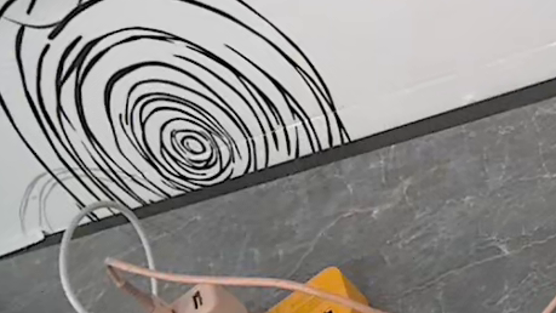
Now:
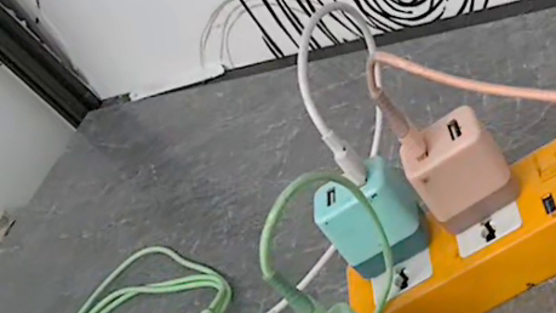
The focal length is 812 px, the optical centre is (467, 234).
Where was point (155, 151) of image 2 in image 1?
out of view
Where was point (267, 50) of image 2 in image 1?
[81, 214]
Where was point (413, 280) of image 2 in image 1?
out of view
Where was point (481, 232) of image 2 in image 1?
out of view
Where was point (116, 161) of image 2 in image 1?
out of view
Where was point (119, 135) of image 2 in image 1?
out of view
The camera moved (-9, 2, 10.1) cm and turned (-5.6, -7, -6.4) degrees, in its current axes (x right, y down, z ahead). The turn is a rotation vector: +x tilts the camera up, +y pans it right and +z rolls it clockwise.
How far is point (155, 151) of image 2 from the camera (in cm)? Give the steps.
Same point in image 1: out of view, so can't triangulate
Estimated depth ≈ 68.7 cm
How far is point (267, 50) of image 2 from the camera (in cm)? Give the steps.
Same point in image 1: (81, 214)
Lens distortion: small, but non-square pixels can throw off triangulation
Estimated depth ≈ 73.0 cm
